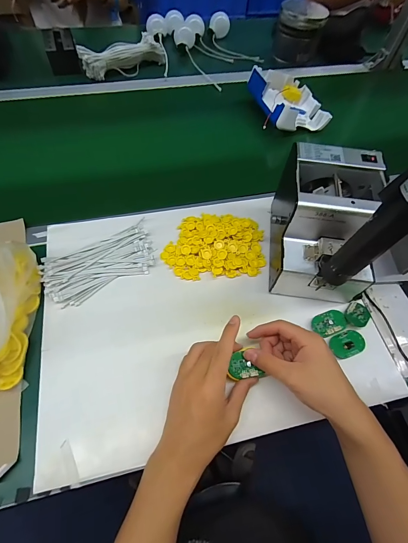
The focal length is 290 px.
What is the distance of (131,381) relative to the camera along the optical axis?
399 mm

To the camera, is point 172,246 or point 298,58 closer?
point 172,246

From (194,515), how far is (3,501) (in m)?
0.280

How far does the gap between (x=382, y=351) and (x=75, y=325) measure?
0.449m

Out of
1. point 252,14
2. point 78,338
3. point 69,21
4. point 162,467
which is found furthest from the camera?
point 252,14

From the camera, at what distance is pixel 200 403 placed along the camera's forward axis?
1.000 feet

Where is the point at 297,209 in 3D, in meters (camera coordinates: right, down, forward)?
(0.118, -0.079, 0.362)

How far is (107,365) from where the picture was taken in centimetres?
40.6

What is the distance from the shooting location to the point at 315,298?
0.455 meters

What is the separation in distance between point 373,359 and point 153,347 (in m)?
0.319

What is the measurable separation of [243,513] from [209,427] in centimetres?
22.8

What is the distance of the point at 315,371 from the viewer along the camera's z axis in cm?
32.4

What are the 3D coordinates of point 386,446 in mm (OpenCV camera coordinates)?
(196, 188, 308)

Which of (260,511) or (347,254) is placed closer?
(347,254)

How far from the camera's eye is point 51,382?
379 mm

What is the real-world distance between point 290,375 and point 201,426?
115mm

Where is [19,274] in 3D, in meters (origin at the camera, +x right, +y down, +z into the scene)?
(-0.254, 0.005, 0.395)

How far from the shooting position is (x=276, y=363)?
1.132 feet

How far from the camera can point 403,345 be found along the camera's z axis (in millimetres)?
420

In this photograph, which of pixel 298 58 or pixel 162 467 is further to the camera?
pixel 298 58

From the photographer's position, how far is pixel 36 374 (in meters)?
0.379

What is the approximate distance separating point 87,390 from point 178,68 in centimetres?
89.5

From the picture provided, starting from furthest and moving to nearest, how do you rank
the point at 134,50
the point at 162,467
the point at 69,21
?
the point at 69,21 → the point at 134,50 → the point at 162,467
